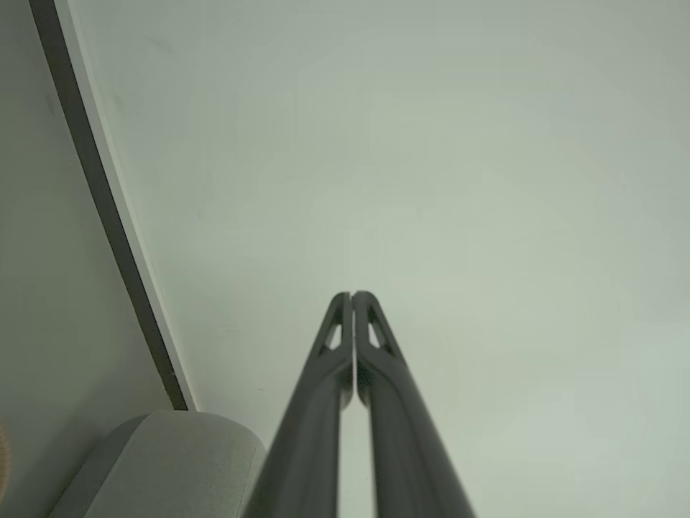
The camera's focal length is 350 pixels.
(1) Estimate how far the plain pale wall near (458, 179) lies from the seat near (172, 460) in the physical scene.
[A] 49.5 cm [B] 69.8 cm
Solution: B
(2) Let me check the distance from the dark skirting strip near (111, 216) to the spot at pixel (677, 265).
[A] 112.8 cm [B] 57.6 cm
Solution: A
(3) What is the true 3D distance from the spot at pixel (242, 146) to the spot at pixel (215, 56)?
[A] 13.8 cm [B] 6.3 cm [C] 2.9 cm [D] 30.0 cm
Solution: A
